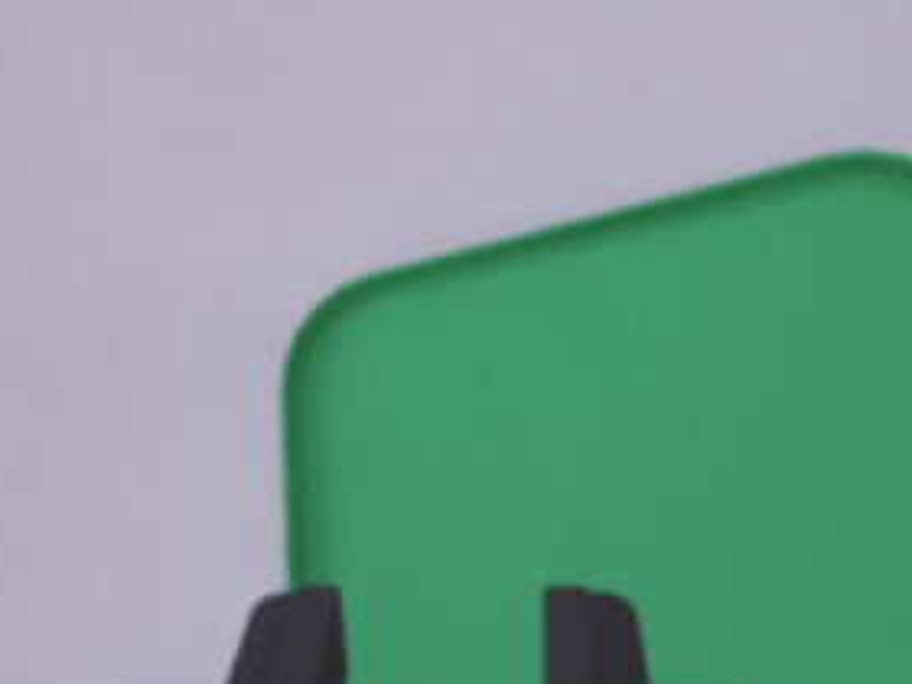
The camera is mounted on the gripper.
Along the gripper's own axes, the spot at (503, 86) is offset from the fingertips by 1.0 centimeters to the right, 0.6 centimeters up and 36.5 centimeters forward.
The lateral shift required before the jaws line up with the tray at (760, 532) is 11.1 centimeters to the right.
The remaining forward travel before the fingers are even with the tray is 17.5 centimeters.
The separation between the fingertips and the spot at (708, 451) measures 24.8 centimeters.
